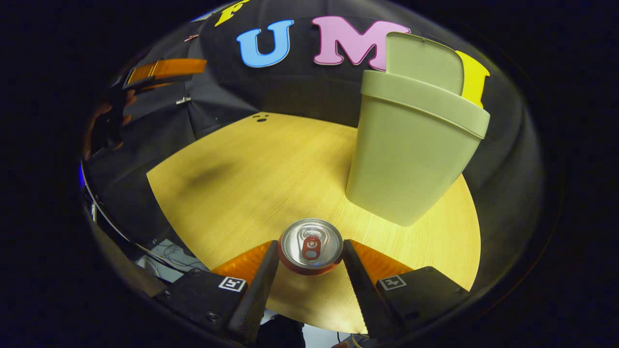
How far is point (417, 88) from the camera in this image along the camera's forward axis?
11.9 cm

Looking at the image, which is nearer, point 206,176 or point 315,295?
point 315,295

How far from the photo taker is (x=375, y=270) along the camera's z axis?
0.083 meters

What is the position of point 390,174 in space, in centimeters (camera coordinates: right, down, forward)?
(13.2, -0.9, 22.9)

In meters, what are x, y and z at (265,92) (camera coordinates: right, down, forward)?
(-0.222, -0.495, 0.642)

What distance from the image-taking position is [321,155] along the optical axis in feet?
1.526

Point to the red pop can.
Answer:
[310, 245]

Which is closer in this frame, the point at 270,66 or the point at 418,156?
the point at 418,156

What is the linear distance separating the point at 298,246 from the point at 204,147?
0.622m

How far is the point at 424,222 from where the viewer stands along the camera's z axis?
26.9cm

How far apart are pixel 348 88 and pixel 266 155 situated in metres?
0.416

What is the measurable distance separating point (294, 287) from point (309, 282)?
2.6cm

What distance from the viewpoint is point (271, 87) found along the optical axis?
60.4 cm

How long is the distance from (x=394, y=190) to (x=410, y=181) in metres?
0.039

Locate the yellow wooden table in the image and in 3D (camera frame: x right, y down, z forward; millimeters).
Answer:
(252,169), at (-160, -31, 409)

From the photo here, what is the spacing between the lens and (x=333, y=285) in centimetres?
18.3

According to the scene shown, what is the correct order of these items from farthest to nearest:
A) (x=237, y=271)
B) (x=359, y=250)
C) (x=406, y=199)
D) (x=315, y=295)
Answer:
1. (x=406, y=199)
2. (x=315, y=295)
3. (x=359, y=250)
4. (x=237, y=271)

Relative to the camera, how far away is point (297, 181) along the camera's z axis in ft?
1.239

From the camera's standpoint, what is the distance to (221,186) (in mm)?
354

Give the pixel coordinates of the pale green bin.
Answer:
(411, 154)
